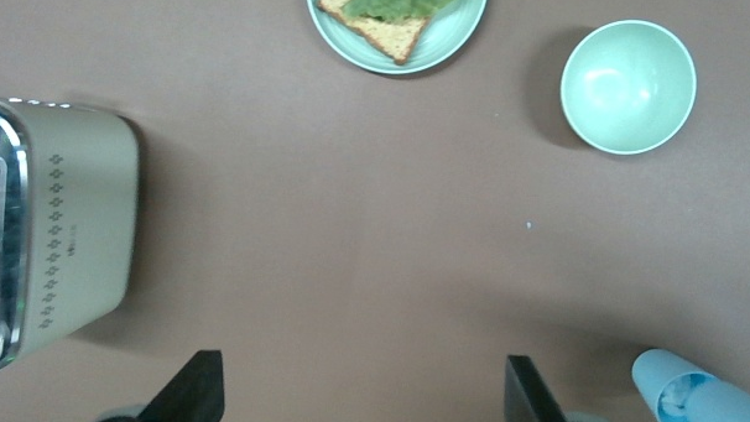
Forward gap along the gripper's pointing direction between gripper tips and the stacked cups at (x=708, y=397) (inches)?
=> 10.3
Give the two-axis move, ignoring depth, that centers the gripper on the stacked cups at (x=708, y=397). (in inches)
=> right by 11.7, down by 5.6
